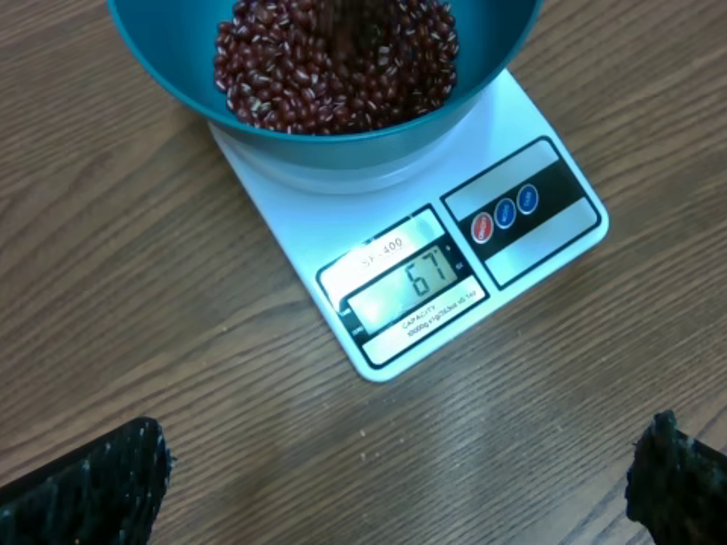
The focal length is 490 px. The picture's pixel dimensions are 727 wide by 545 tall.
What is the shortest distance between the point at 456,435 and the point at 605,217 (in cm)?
13.4

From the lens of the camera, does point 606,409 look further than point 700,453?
Yes

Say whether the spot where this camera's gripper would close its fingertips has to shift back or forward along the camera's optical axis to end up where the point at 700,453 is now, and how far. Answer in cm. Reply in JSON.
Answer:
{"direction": "back", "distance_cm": 2.0}

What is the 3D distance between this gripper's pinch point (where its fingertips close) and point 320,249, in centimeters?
15.9

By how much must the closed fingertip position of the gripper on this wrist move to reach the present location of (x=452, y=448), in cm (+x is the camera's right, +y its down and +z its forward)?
(3.5, 5.2, 14.2)

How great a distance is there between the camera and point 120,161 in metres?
0.282

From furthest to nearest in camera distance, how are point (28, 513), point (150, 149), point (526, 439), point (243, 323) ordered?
point (150, 149)
point (243, 323)
point (526, 439)
point (28, 513)

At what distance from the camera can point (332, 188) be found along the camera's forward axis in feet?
0.780

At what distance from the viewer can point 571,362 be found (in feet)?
0.796

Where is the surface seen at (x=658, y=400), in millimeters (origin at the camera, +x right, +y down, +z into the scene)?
(150, 65, 235)

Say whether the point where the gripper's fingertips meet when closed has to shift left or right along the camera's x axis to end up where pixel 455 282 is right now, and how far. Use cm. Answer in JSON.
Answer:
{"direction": "right", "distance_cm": 3.7}

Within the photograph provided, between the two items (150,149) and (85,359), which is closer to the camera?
(85,359)

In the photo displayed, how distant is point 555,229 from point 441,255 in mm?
60

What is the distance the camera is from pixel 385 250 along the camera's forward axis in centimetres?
24.2

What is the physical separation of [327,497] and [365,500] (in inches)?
0.71

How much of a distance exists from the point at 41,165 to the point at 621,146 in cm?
32.3

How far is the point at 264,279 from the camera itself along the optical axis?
262 millimetres

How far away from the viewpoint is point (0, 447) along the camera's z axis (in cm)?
25.0

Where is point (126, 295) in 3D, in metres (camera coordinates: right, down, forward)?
(-0.121, 0.012, 0.264)

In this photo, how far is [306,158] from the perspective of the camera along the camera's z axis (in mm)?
192

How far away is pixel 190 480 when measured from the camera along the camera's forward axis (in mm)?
242

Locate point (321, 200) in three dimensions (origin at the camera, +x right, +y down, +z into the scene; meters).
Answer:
(-0.020, -0.036, 0.248)

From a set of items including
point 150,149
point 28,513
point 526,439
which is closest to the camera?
point 28,513

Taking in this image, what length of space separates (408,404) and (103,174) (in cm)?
20.6

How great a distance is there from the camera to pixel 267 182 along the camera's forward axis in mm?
253

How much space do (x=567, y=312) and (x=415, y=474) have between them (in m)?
0.112

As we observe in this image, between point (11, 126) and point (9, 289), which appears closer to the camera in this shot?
point (9, 289)
